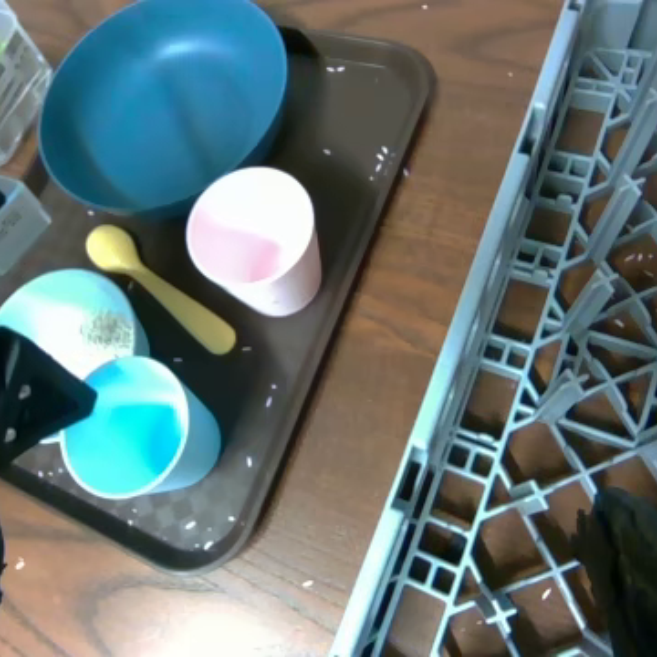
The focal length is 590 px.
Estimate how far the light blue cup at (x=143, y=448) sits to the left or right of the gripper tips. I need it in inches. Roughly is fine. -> I'd say 3 inches to the left.
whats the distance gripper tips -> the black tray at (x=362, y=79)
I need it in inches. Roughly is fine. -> 17 inches away.
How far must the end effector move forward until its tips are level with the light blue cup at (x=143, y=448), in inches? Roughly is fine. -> Roughly 9 inches.
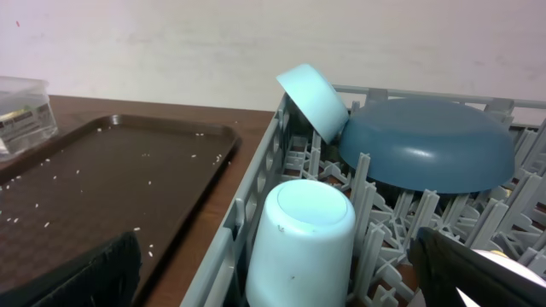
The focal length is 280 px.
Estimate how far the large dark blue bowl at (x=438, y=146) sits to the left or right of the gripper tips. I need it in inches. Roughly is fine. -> I'd say 7 inches to the right.
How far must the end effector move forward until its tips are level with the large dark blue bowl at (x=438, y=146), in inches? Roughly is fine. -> Roughly 7 inches.
